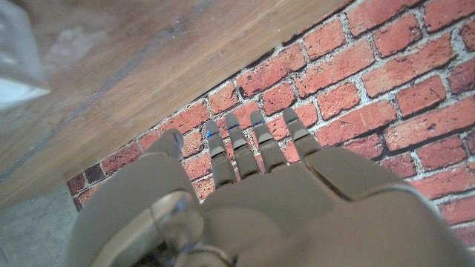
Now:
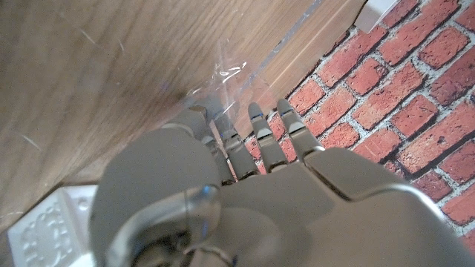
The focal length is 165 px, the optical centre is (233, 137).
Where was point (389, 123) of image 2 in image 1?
[393, 96]
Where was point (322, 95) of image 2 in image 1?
[342, 43]
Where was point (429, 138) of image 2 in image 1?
[422, 122]
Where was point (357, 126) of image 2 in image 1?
[362, 90]
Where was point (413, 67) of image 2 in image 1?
[448, 41]
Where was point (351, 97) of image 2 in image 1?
[370, 56]
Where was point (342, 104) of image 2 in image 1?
[358, 62]
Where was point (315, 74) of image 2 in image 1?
[344, 13]
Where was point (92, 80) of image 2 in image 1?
out of view
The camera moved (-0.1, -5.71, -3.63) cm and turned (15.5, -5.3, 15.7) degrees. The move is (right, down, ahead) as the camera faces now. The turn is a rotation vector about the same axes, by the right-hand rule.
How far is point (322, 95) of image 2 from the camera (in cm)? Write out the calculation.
In image 1: (342, 43)
Lens distortion: small, but non-square pixels can throw off triangulation
Depth ≈ 46.4 cm
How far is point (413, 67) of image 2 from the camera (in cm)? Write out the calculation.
In image 1: (448, 41)
Lens distortion: small, but non-square pixels can throw off triangulation
Depth ≈ 40.7 cm
